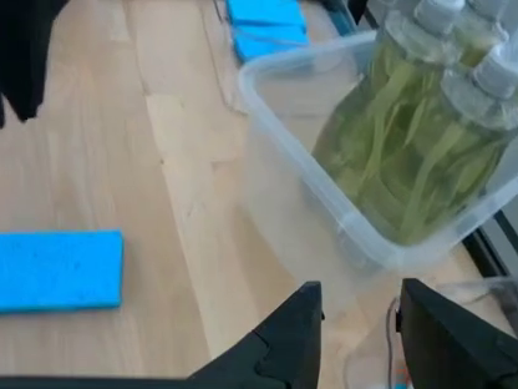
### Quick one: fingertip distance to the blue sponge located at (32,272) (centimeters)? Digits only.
29.0

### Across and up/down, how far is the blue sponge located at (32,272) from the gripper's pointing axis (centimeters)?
left 22.3, down 8.0

